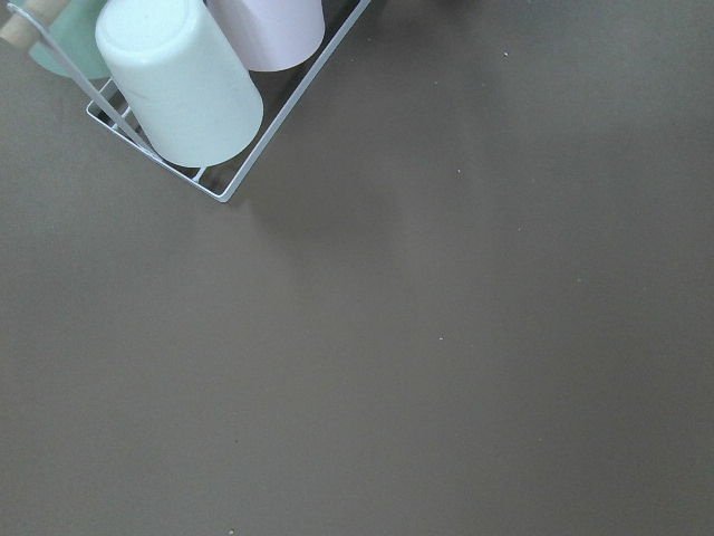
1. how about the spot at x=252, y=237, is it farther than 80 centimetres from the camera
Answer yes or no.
no
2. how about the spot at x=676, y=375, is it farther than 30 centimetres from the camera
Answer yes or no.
yes
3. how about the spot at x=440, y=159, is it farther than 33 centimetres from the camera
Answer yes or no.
yes
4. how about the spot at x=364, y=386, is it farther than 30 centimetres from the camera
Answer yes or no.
yes
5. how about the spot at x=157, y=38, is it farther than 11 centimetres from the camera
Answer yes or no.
yes
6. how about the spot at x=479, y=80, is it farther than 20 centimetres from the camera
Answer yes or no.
yes
